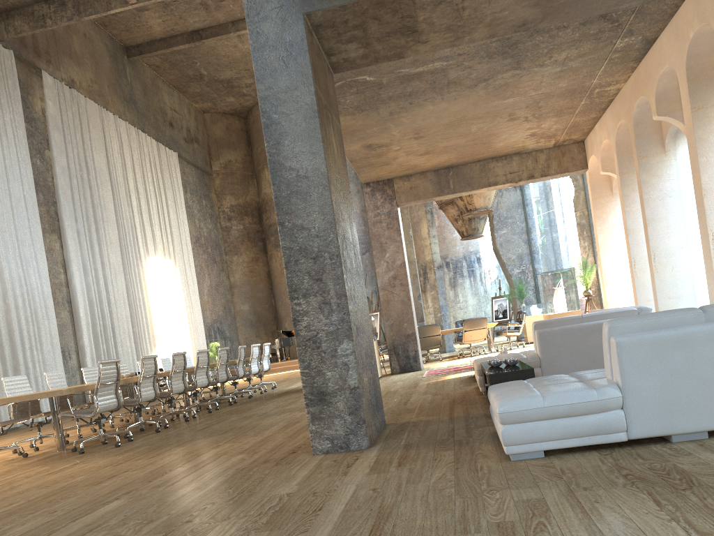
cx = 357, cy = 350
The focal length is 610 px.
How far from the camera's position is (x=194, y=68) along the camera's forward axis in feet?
74.2

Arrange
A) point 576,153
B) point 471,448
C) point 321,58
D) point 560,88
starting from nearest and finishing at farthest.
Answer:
1. point 471,448
2. point 321,58
3. point 560,88
4. point 576,153

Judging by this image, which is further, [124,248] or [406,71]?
[124,248]

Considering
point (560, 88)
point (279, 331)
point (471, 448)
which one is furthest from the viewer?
point (279, 331)

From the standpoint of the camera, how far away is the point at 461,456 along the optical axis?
386 centimetres

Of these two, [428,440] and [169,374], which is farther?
[169,374]

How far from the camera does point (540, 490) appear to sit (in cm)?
286

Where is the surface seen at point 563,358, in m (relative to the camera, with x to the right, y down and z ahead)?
(2.22, 0.08, 6.60)

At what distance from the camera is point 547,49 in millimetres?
7204

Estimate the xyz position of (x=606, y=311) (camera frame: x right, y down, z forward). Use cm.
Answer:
(271, -43, 665)

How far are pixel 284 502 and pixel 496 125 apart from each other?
825cm

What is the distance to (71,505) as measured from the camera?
416 centimetres

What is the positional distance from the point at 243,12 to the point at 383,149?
41.0 ft

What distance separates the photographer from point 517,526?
7.95 ft

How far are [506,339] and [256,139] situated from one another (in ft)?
47.1

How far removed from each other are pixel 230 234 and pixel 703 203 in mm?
22592

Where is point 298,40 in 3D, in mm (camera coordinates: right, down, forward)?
(-437, -2300, 4550)

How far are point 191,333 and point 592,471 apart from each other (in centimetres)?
2009

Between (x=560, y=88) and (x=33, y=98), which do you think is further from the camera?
(x=33, y=98)

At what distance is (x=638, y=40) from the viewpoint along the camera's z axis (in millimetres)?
7354

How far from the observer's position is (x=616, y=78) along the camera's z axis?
8508 millimetres

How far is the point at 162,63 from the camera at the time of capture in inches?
862

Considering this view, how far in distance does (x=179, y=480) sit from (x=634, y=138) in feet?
25.7
